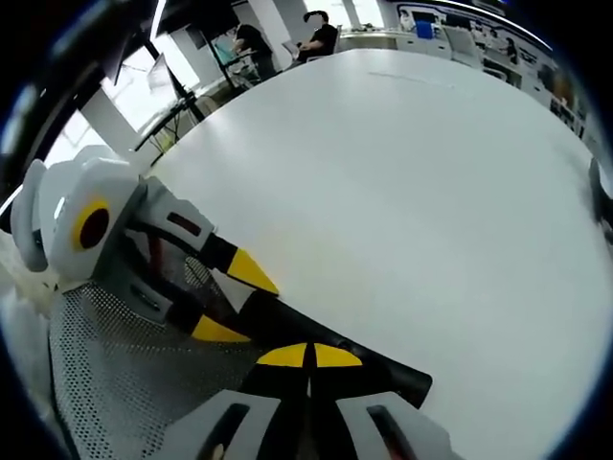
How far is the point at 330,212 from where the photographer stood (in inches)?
7.58

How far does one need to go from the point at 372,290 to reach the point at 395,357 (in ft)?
0.180

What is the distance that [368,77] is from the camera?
1.196 ft

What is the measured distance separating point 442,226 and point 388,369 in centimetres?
12.7

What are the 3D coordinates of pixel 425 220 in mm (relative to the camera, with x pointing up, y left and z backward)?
(23, -106, -159)

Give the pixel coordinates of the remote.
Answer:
(383,372)

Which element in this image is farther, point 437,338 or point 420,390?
point 437,338

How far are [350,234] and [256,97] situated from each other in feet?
1.934

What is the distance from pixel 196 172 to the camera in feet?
1.098

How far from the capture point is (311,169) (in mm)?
231

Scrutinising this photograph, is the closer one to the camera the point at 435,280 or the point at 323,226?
the point at 435,280

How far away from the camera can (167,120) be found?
47.0cm

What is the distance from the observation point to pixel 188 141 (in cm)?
48.8

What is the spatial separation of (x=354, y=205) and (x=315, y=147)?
0.398ft

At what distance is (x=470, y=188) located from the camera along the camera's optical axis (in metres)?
0.157

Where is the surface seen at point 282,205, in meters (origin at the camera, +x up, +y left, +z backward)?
(0.044, 0.028, -0.215)

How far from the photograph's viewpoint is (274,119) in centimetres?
34.4

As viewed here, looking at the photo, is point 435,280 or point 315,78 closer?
point 435,280
